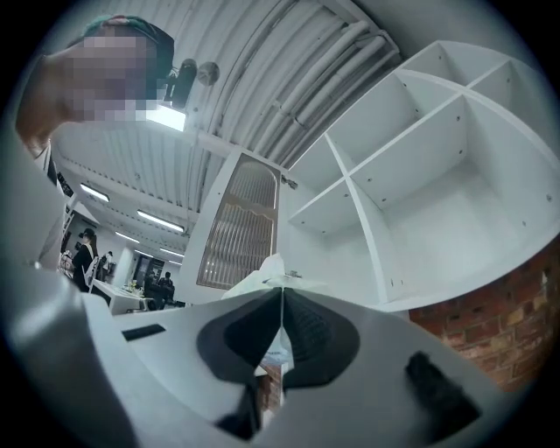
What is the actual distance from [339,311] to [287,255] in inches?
15.39

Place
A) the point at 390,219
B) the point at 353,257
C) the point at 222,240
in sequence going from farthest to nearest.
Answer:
the point at 353,257 → the point at 390,219 → the point at 222,240

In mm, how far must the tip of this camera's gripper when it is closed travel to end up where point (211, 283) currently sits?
265

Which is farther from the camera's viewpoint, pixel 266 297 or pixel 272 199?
pixel 272 199

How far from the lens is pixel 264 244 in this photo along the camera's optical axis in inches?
16.74

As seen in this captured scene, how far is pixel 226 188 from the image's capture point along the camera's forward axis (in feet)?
1.438

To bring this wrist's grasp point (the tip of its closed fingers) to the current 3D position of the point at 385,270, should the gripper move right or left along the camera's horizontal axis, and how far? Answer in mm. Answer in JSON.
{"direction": "right", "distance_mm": 205}

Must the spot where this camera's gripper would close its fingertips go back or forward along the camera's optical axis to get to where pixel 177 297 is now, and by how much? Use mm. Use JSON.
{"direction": "forward", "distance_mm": 123}

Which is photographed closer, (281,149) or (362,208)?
(362,208)

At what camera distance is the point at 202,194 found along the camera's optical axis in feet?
7.797

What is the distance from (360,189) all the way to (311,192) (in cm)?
41.7

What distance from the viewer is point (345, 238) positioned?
1.772 ft

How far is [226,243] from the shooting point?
0.358 m

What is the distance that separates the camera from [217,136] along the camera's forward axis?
1430mm

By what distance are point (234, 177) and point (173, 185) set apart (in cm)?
256.5

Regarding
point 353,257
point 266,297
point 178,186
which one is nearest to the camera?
point 266,297

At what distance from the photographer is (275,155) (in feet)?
4.080

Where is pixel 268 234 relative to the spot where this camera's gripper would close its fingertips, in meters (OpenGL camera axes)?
(-0.040, 0.014, -0.343)

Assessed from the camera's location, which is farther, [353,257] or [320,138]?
[320,138]

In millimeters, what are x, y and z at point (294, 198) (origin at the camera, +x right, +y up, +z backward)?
(61, 122, -625)

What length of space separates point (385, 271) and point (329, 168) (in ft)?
1.944

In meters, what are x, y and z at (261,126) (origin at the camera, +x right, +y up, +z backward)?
(-0.245, 1.159, -1.358)

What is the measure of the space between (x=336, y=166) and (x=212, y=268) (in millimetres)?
709

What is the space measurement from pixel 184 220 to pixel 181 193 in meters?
1.068

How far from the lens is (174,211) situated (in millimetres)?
2579

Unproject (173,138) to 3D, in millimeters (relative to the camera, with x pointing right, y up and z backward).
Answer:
(-1506, 1184, -1341)

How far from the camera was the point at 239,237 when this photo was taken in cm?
39.0
